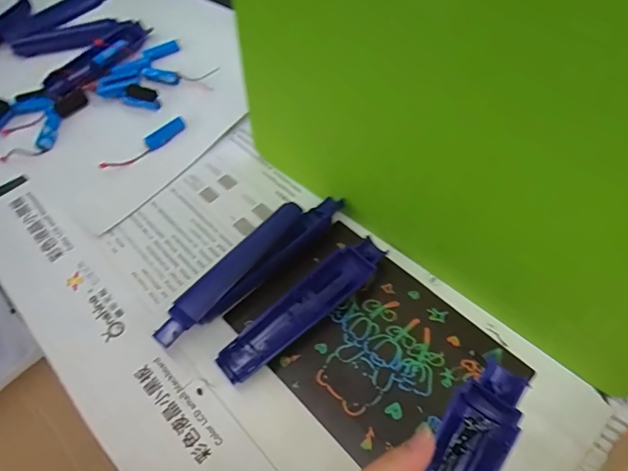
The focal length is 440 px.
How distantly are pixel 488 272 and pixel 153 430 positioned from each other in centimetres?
51.1

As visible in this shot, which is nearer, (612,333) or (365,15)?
(365,15)

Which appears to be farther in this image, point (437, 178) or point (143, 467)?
point (437, 178)

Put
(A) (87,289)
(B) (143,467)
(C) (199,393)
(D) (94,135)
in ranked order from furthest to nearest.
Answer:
(D) (94,135), (A) (87,289), (C) (199,393), (B) (143,467)

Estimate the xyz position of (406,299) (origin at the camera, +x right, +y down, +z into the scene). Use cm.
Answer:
(8.0, 5.6, 38.5)

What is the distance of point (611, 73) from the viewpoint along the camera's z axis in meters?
0.591

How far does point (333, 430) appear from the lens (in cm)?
33.1

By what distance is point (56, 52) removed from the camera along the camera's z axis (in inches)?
20.93

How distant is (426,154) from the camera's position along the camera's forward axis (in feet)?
1.939

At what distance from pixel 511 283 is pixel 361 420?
0.425m

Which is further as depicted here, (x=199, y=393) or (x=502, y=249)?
(x=502, y=249)

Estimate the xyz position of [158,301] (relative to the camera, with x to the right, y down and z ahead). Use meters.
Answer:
(-0.140, 0.059, 0.398)

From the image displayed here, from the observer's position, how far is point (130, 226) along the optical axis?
1.452 ft

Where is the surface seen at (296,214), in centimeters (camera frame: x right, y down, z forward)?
(-1.6, -2.0, 41.5)

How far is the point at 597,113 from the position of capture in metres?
0.609

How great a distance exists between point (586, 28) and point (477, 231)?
0.973ft

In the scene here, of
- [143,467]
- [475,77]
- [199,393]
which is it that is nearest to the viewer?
[143,467]

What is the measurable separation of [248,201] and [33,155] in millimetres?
247

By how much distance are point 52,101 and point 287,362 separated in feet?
1.355

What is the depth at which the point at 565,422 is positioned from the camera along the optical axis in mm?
323

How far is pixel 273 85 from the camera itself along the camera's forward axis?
0.408 metres

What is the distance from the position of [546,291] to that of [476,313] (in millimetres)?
354

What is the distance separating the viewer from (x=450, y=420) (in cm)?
25.9
